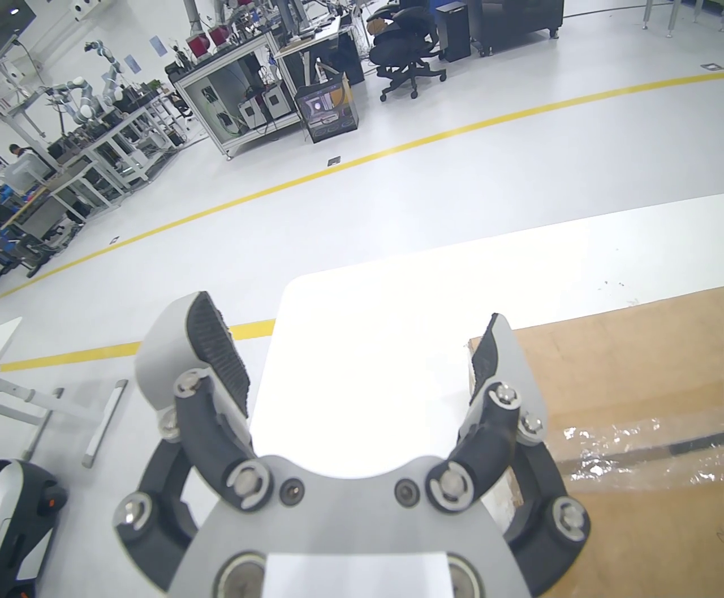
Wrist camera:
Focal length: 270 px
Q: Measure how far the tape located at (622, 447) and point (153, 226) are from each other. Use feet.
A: 11.8 feet
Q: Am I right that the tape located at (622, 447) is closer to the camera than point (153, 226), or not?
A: Yes
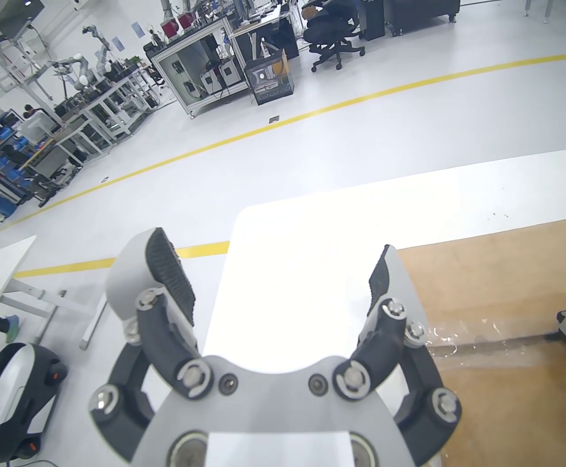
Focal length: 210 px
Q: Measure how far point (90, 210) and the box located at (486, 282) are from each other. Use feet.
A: 11.7 feet
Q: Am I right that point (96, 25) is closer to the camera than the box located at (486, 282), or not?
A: No
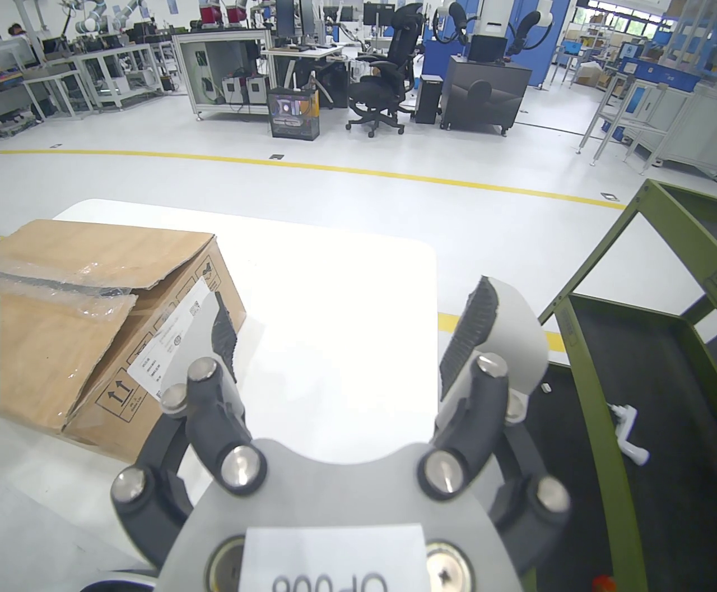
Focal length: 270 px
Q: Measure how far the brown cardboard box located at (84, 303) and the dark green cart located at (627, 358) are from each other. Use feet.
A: 3.3 feet
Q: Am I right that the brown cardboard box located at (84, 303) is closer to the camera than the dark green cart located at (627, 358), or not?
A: Yes
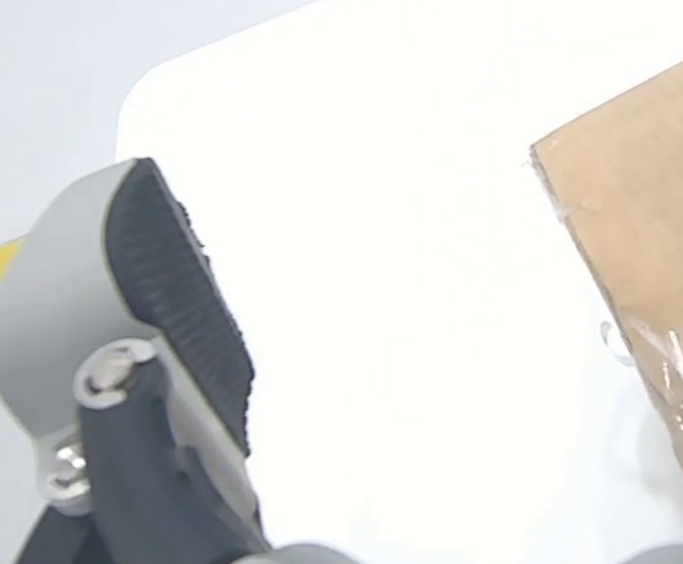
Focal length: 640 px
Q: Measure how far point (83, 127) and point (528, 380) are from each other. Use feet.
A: 5.0 feet
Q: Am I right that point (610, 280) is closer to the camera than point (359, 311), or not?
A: Yes
